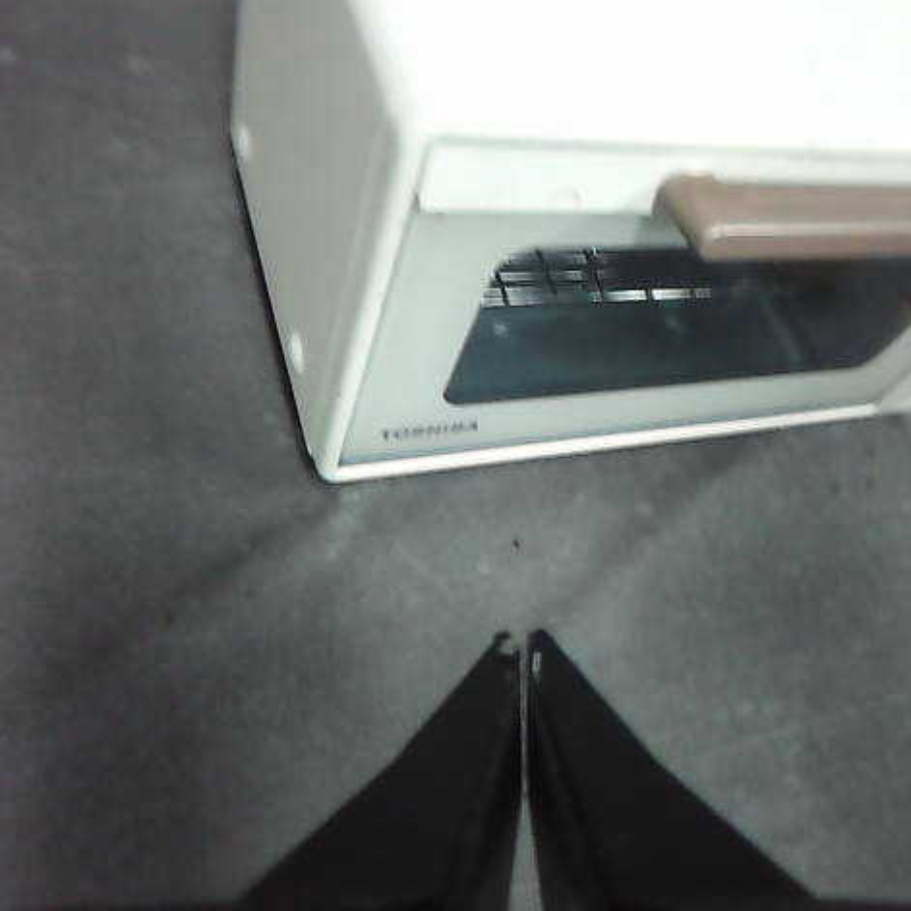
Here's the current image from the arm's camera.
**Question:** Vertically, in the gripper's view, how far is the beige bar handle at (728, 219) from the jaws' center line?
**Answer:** 4.5 centimetres up.

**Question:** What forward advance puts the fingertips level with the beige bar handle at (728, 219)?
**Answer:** 14.5 centimetres.

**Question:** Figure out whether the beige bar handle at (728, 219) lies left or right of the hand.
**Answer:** Right.

